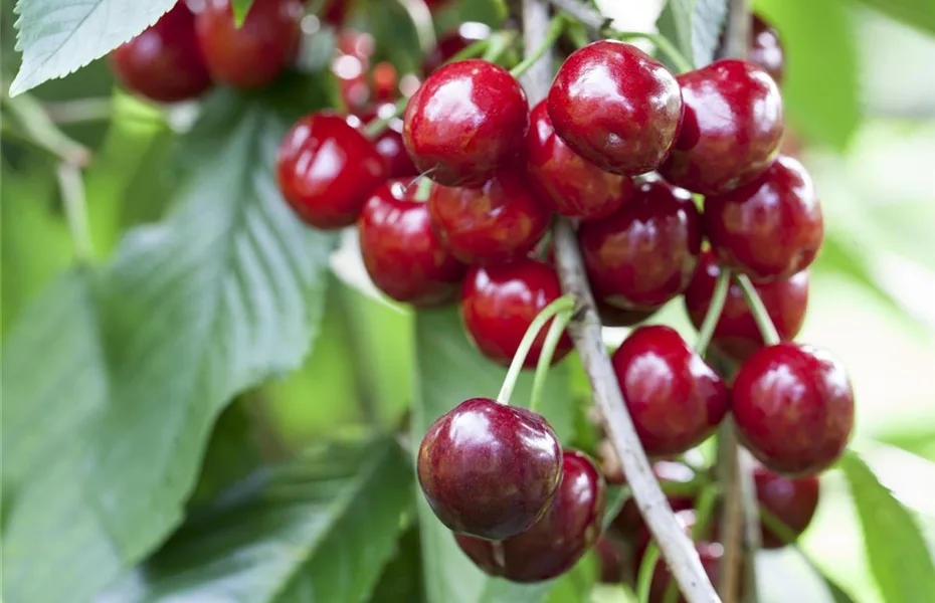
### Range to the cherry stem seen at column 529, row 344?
approx. 232 millimetres

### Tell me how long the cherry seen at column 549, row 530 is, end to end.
approx. 24 millimetres

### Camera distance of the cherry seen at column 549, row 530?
approx. 247 millimetres

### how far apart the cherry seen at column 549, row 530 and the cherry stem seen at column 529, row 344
approx. 35 millimetres

